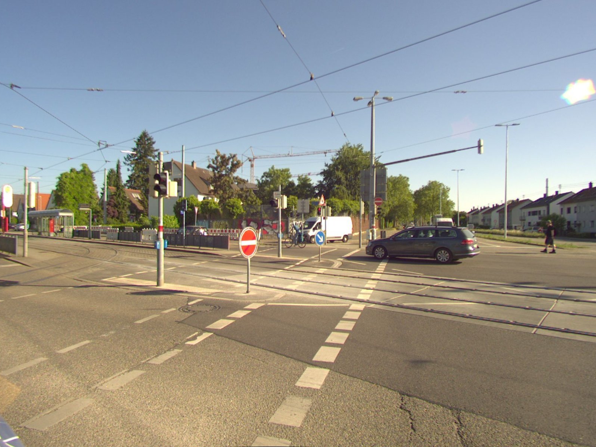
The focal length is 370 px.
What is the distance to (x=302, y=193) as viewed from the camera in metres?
61.9

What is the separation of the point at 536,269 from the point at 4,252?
23188mm

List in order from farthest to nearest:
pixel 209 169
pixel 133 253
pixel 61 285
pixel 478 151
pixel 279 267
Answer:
pixel 209 169, pixel 478 151, pixel 133 253, pixel 279 267, pixel 61 285

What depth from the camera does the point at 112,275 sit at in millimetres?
10745

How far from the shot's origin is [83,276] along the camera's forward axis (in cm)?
1068

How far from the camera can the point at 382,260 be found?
1668 cm

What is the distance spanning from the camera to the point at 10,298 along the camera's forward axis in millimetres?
7407

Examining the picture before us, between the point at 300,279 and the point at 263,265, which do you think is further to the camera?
the point at 263,265

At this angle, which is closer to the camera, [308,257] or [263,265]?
[263,265]

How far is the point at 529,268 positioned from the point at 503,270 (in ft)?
4.15

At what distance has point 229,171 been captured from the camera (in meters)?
44.6

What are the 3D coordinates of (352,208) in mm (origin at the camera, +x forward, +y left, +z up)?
(44474, -6371, 1691)

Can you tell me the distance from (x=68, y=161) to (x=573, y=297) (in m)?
23.6

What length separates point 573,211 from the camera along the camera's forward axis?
7999 centimetres

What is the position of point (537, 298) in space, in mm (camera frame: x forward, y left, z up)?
(7904, -4862, -1498)

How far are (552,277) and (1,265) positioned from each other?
18936 millimetres

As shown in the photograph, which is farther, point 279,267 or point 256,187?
point 256,187

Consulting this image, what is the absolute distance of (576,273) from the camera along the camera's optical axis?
39.4ft

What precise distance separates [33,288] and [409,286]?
932 cm

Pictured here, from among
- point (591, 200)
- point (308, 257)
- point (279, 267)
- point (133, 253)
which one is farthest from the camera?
point (591, 200)

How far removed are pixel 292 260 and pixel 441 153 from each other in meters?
14.4

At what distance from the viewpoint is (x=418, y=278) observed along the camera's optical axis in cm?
1088

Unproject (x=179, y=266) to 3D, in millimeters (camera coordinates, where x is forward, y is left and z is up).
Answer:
(13924, 4511, -1600)
